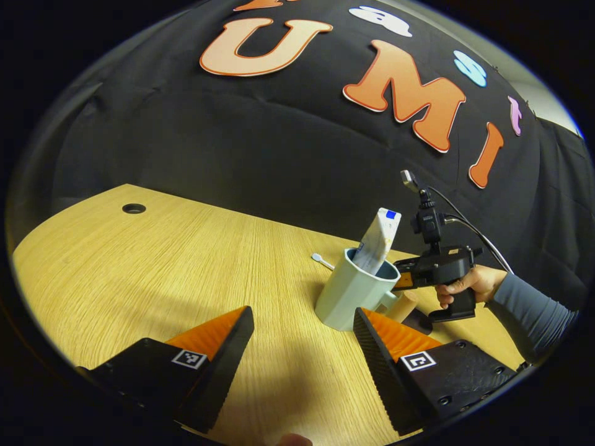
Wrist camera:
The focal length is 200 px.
Point <428, 181> is at a depth of 49.7 cm.
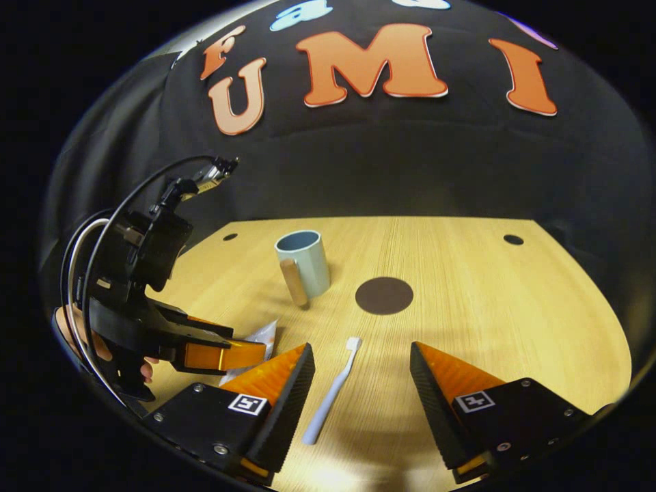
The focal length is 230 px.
Point <369, 387> is at a depth of 20.5 cm.
